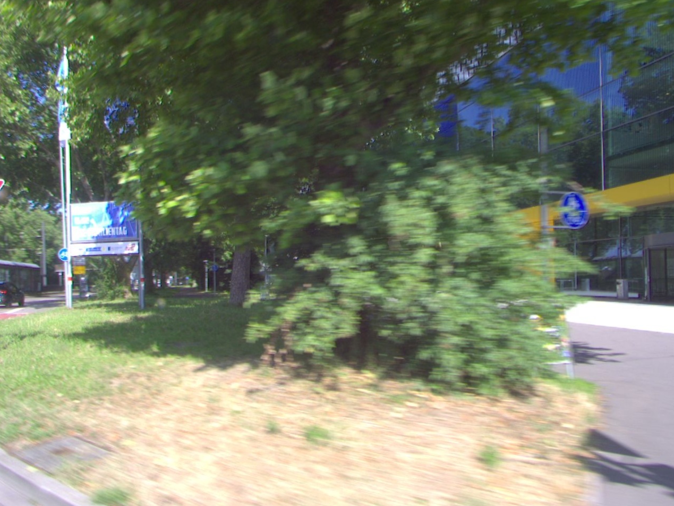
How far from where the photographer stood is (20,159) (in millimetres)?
28130

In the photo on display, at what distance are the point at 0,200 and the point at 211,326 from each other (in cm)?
592

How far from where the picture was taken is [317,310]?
5673 mm

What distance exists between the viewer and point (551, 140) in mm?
7179

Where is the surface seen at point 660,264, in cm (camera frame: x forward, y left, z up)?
(2741, -1664, -60)

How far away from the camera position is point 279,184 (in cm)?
600

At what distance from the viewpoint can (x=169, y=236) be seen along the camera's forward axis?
760 cm

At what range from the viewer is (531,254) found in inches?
255

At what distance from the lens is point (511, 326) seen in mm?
5703

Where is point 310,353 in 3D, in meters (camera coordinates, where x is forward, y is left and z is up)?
(5.53, 0.28, -1.03)

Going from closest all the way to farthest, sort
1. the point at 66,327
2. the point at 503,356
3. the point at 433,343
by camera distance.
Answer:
1. the point at 503,356
2. the point at 433,343
3. the point at 66,327

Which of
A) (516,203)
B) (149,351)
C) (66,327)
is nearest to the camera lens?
(516,203)

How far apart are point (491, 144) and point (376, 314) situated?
2558 millimetres

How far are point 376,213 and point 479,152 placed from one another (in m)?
1.69

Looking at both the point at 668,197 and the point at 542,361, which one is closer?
the point at 542,361

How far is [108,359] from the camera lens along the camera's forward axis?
7.94 metres

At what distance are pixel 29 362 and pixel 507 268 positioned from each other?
24.0 feet

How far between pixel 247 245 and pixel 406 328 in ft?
7.11

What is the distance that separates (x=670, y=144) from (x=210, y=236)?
49.0m

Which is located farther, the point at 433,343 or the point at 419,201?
the point at 433,343

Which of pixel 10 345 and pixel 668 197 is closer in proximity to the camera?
pixel 10 345

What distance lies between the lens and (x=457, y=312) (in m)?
5.45

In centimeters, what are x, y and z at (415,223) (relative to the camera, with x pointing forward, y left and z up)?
(538, -80, 29)
